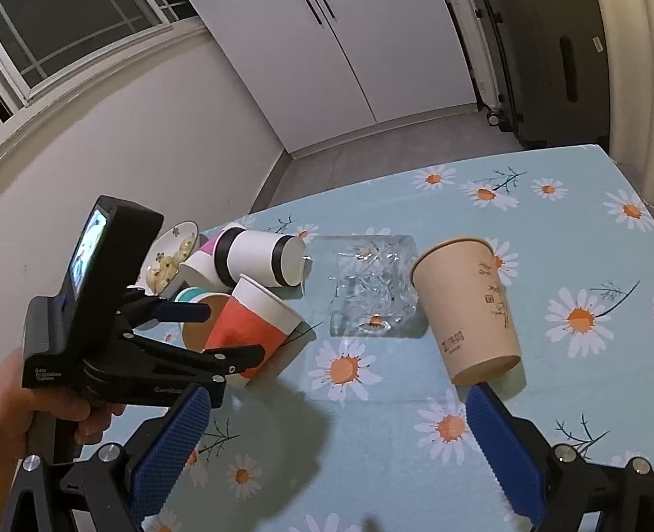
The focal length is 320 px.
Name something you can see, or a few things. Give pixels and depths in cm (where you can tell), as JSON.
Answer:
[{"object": "dark suitcase", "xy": [542, 54]}, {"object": "brown paper cup", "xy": [469, 313], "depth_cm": 18.1}, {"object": "clear glass", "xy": [373, 282]}, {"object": "orange-banded paper cup", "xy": [253, 326], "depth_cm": 26.6}]

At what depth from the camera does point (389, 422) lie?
8.29 inches

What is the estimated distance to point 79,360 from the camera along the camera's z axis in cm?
12.6

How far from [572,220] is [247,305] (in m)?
0.322

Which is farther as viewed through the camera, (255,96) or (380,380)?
(255,96)

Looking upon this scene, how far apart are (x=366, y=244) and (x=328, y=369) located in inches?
4.39

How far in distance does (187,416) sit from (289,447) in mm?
173

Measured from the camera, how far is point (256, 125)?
1.465 metres

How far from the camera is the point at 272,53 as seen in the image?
3.992 feet

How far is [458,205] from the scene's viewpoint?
32.4 cm

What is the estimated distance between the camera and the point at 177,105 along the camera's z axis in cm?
100.6

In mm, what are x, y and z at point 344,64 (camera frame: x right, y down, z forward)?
(70, -915, 1226)

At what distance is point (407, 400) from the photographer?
21.6cm

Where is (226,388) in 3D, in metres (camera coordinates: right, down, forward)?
(-0.105, 0.124, 0.301)

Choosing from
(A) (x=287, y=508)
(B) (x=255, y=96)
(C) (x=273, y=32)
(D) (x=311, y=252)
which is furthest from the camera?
(B) (x=255, y=96)

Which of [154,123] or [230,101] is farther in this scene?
[230,101]

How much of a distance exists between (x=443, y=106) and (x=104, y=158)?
1383 millimetres

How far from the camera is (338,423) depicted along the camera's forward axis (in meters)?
0.227
